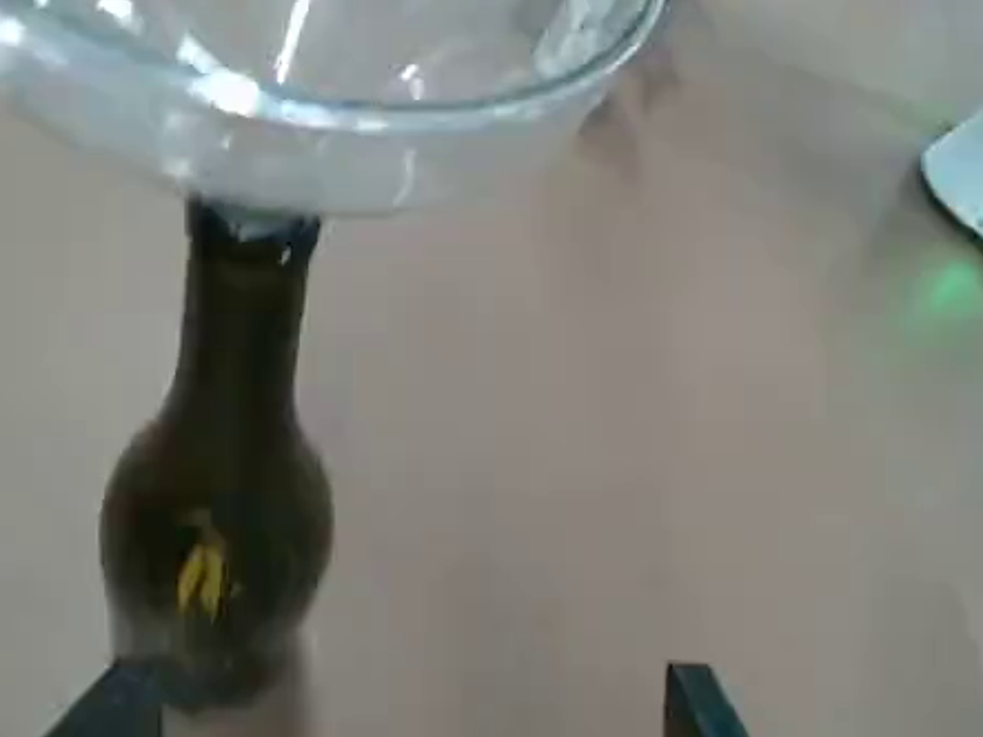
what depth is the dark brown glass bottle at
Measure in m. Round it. 0.26 m
